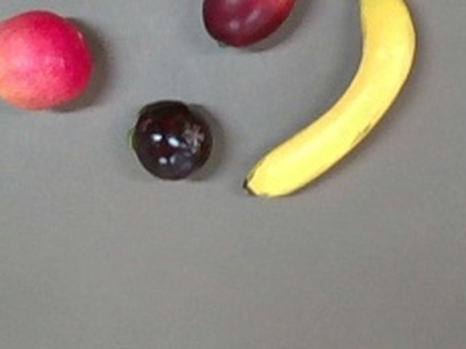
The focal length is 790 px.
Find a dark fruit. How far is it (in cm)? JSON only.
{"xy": [171, 141], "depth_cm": 57.9}
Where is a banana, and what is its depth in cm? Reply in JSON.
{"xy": [292, 163], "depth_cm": 58.2}
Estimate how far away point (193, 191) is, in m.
0.633
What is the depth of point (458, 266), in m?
0.609
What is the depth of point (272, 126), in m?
0.621
